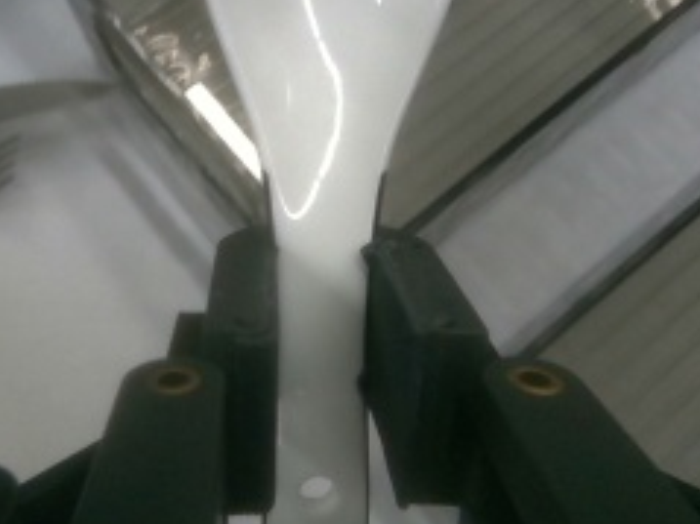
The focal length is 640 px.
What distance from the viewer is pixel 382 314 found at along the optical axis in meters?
0.089

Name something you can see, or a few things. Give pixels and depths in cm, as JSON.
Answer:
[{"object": "spoon", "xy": [323, 60], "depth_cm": 8.9}]

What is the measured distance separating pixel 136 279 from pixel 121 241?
0.62 inches

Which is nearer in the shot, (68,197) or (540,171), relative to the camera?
(68,197)

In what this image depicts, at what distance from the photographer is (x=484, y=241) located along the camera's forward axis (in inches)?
9.43

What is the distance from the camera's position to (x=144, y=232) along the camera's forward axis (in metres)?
0.227

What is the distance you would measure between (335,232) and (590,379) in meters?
0.163

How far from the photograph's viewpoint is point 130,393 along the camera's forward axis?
6.3cm

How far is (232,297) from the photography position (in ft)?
0.262

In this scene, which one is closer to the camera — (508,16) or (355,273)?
(355,273)

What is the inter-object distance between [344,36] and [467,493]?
6.1cm

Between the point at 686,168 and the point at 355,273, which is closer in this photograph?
the point at 355,273

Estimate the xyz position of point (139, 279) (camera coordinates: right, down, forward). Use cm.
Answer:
(-7.6, 0.6, 22.2)

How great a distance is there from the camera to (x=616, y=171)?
25.3 cm

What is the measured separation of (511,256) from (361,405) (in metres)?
0.155

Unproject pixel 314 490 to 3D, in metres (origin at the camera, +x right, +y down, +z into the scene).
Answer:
(-0.006, 0.034, 0.097)

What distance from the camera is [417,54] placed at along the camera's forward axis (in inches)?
3.61

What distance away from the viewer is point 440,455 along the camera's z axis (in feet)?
0.255
